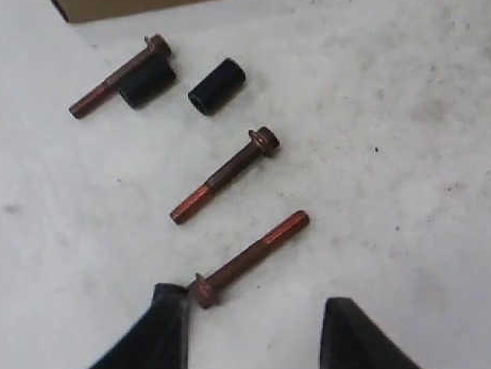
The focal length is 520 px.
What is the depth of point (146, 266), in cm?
28.6
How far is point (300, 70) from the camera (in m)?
0.325
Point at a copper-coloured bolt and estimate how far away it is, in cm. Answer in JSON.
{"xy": [157, 45], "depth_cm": 32.7}
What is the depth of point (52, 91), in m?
0.341
